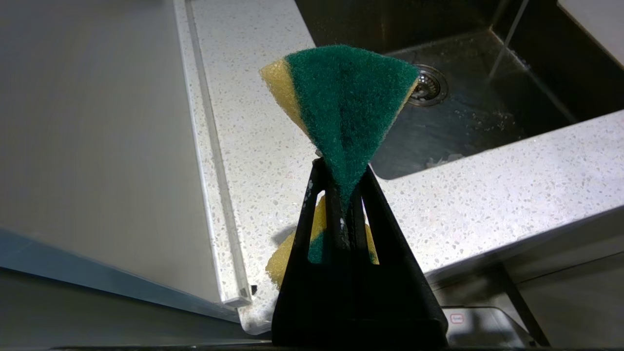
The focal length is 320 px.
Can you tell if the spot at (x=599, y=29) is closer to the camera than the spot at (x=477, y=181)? no
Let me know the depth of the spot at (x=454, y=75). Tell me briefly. 26.2 in from the camera.
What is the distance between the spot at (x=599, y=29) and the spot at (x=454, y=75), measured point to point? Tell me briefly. 10.7 in or so.
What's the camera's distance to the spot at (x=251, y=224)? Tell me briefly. About 11.4 in from the camera.
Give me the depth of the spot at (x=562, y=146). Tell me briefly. Roughly 12.8 in from the viewpoint.
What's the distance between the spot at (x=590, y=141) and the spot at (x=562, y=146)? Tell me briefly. Looks like 1.2 in.
